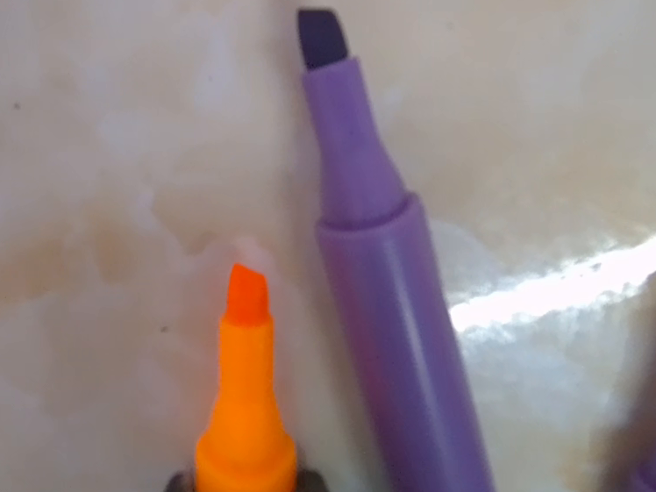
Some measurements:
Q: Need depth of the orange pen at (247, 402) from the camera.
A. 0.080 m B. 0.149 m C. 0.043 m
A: A. 0.080 m
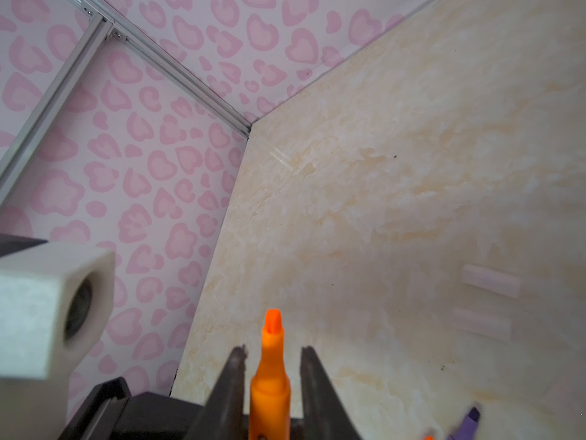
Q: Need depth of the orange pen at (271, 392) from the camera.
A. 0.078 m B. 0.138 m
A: A. 0.078 m
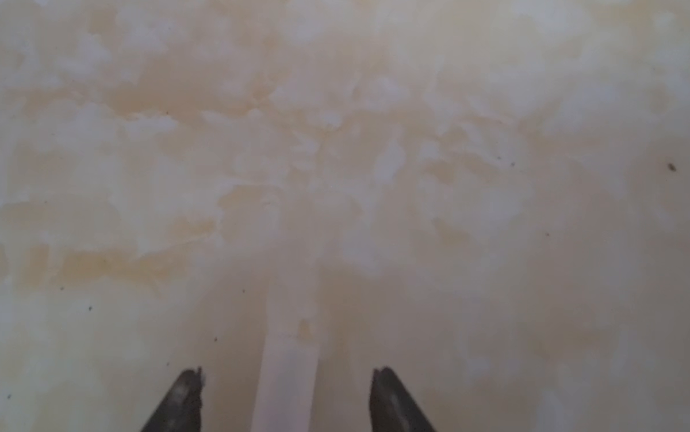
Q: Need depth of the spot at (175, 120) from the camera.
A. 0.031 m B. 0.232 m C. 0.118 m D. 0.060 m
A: C. 0.118 m
